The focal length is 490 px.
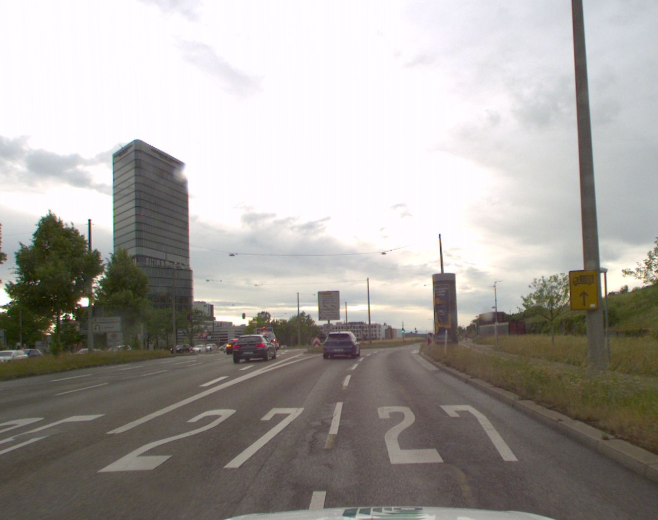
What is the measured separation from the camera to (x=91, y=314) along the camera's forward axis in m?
42.1

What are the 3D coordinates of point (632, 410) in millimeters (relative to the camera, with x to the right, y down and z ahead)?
(4253, 2055, 6228)

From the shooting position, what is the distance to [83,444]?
6.90 meters

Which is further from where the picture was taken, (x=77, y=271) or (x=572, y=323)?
(x=572, y=323)

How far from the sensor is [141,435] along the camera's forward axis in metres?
7.34

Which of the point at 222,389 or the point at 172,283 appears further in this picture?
the point at 172,283

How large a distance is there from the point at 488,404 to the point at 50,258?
1207 inches

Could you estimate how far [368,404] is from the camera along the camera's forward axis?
955 cm

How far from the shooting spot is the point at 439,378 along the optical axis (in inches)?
572

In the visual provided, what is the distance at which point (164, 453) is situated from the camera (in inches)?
243

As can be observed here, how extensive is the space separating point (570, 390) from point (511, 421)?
1110mm

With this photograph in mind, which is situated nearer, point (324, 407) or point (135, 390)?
point (324, 407)

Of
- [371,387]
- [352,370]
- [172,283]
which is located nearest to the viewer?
[371,387]

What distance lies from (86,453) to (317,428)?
10.2 feet

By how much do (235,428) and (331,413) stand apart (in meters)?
1.83

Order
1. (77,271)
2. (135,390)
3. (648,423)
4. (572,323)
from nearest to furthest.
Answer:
(648,423) < (135,390) < (77,271) < (572,323)

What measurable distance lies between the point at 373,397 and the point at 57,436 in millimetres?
5932

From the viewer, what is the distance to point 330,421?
7.84 meters

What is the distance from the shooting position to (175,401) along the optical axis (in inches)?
436

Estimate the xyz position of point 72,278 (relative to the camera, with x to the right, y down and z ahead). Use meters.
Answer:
(-16.20, 1.38, 33.37)

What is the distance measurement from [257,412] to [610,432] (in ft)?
19.4

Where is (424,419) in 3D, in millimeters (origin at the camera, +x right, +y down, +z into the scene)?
(1625, 2621, 7762)

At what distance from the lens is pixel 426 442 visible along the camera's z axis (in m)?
6.27
